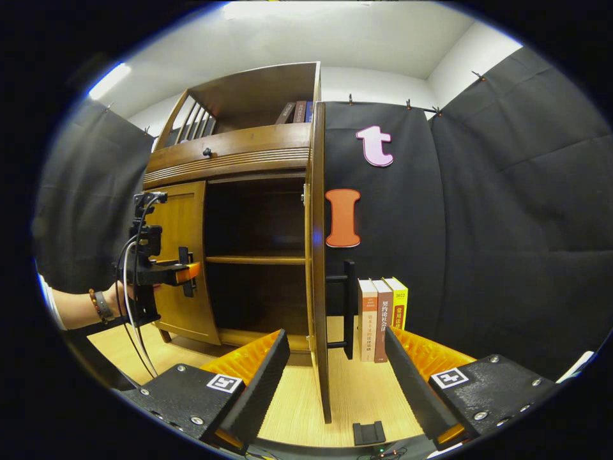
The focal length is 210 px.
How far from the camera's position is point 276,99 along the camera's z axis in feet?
2.63

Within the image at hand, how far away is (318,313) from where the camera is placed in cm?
17.7

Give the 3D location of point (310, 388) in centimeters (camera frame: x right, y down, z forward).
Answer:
(-1.0, 46.6, 38.2)

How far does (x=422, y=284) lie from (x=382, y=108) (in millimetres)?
1256

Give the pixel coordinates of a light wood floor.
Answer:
(363, 390)

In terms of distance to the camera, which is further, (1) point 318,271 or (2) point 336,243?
(2) point 336,243

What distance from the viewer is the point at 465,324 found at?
70.0 cm

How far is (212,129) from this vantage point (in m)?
0.95

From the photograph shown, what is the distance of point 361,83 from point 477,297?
174.9cm

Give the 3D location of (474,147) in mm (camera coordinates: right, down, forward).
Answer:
(848, -502, 707)

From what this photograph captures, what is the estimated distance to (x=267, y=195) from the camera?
847 mm

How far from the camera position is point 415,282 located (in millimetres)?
936

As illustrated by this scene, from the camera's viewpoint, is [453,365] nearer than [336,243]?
Yes

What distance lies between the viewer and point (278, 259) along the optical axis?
493 millimetres

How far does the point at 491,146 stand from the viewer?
0.60 m

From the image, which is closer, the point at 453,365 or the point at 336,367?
the point at 453,365

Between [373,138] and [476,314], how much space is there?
48.25 inches

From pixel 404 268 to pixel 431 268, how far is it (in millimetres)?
154
